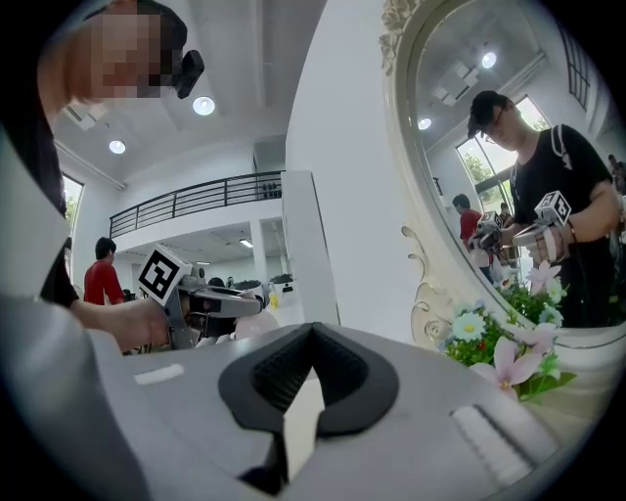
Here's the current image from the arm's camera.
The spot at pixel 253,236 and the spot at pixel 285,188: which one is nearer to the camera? Pretty sure it's the spot at pixel 285,188.
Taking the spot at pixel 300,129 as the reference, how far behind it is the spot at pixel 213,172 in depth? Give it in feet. Just about 7.5 ft.
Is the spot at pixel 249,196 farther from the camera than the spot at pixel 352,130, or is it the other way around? the spot at pixel 249,196
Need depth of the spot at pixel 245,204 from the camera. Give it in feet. Around 10.8 ft.
